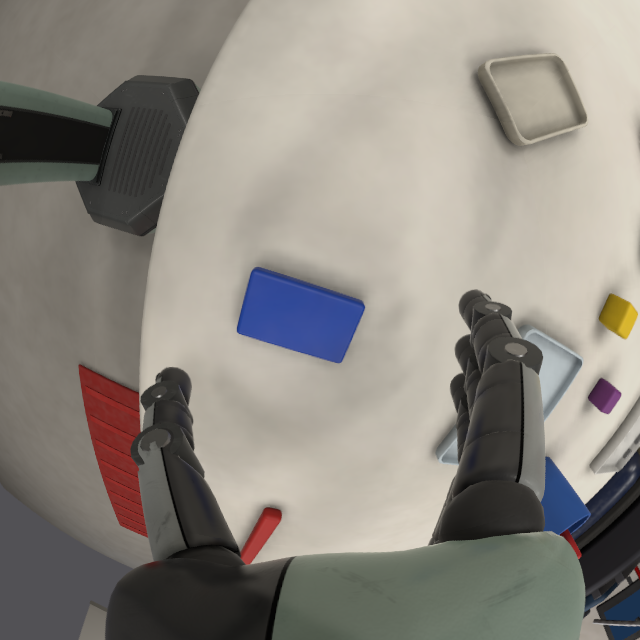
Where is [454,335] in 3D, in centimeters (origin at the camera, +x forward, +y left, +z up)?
(19.3, -9.7, -1.1)

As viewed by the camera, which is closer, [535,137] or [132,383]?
[535,137]

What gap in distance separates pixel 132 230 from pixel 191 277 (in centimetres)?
80.8

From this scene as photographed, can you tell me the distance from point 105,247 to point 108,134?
0.54 meters

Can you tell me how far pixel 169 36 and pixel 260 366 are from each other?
1.35 meters

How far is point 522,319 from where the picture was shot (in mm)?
190

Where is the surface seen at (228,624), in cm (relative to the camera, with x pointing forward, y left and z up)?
(1.8, 1.0, -3.4)

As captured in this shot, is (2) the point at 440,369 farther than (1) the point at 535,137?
Yes

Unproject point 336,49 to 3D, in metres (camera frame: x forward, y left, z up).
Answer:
(0.119, -0.010, 0.162)

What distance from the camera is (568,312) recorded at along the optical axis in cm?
18.9

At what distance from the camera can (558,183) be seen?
14.7 centimetres

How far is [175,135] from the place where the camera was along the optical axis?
2.002ft

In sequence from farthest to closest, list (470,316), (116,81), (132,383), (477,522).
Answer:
(132,383)
(116,81)
(470,316)
(477,522)

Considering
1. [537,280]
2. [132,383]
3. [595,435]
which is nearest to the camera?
[537,280]

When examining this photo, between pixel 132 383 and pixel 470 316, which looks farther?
pixel 132 383

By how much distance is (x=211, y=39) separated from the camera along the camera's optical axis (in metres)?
0.66

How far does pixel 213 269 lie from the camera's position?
0.563 ft

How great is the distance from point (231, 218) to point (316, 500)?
0.28 m

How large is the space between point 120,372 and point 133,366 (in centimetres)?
11.2

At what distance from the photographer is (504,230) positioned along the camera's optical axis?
6.44 inches

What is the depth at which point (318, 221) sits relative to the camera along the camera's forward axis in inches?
6.39

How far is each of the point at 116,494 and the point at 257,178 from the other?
105.78 inches

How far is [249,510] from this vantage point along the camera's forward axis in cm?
27.8
